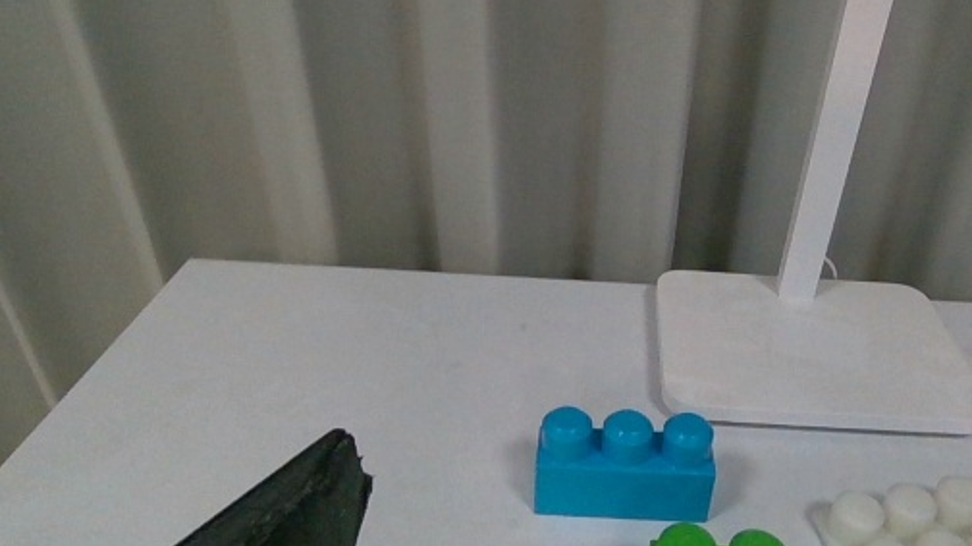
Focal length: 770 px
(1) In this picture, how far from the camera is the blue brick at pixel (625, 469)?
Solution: Approximately 40.6 centimetres.
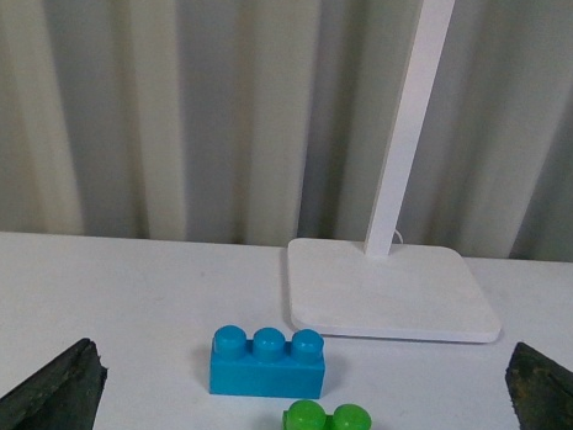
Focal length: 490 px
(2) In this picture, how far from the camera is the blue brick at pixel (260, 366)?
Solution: Approximately 40.2 centimetres.
